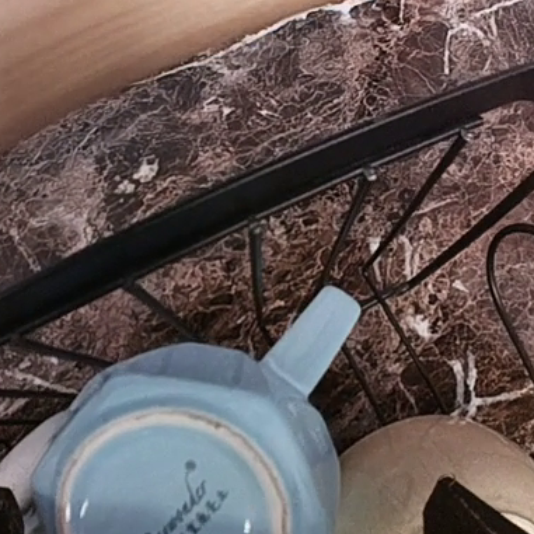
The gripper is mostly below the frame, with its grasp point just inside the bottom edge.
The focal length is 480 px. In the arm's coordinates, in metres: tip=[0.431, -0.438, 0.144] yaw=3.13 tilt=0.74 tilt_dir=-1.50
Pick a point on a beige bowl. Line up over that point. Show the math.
Beige bowl: at (391, 470)
Where the gripper would land: (225, 517)
Offset right in the image ≈ 0.052 m
Offset up in the image ≈ 0.001 m
Image right, in the arm's axes = (cos(yaw), sin(yaw)) = (cos(3.13), sin(3.13)) = (-1.000, 0.012)
Image up, in the arm's axes = (-sin(yaw), cos(yaw)) = (-0.012, -1.000)
Move = offset right × image right + offset up × image up = 0.052 × (-1.000, 0.012) + 0.001 × (-0.012, -1.000) = (-0.052, 0.000) m
Goal = tip + move = (0.431, -0.438) + (-0.052, 0.000) = (0.379, -0.438) m
Length of the move = √((-0.052)² + 0.000²) = 0.052 m
Lined up before the move (within 0.02 m)? 0.052 ≥ 0.02, so no
